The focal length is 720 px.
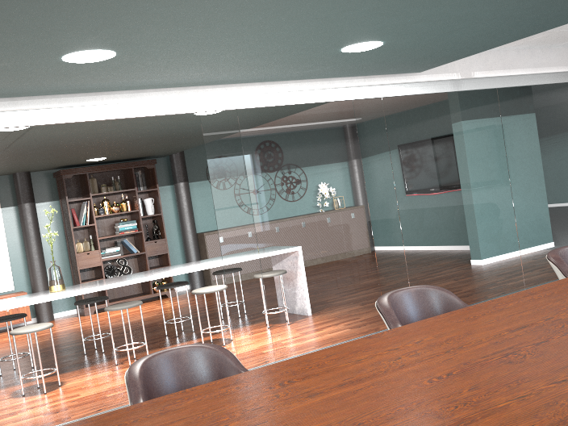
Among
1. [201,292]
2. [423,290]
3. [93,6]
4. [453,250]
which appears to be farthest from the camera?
[201,292]

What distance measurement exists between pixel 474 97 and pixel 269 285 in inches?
98.8

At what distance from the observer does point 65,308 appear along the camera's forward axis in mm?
10055

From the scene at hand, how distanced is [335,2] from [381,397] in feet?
5.95

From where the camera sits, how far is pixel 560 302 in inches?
104

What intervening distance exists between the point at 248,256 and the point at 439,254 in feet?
5.64

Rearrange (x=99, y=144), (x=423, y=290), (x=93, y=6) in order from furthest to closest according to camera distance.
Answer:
(x=99, y=144), (x=423, y=290), (x=93, y=6)

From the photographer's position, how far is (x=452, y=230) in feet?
19.3

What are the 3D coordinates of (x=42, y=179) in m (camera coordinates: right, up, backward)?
(-3.33, 0.46, -9.98)

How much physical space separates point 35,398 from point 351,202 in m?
2.80

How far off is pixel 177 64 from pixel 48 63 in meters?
0.71

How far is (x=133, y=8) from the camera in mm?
2698

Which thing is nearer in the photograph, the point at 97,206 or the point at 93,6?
the point at 93,6

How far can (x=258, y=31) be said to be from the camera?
133 inches

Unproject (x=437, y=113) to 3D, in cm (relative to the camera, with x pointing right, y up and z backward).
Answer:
(127, 82, -586)

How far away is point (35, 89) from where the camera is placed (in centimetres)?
402

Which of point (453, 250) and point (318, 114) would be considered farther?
point (453, 250)

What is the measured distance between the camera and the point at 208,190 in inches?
440

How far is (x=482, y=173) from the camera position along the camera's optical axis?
607 centimetres

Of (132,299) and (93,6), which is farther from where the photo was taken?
(132,299)

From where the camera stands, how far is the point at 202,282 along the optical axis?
10.8m

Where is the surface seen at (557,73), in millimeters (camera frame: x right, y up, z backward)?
(2535, 1292, -6562)

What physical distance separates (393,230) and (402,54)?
1.50 meters
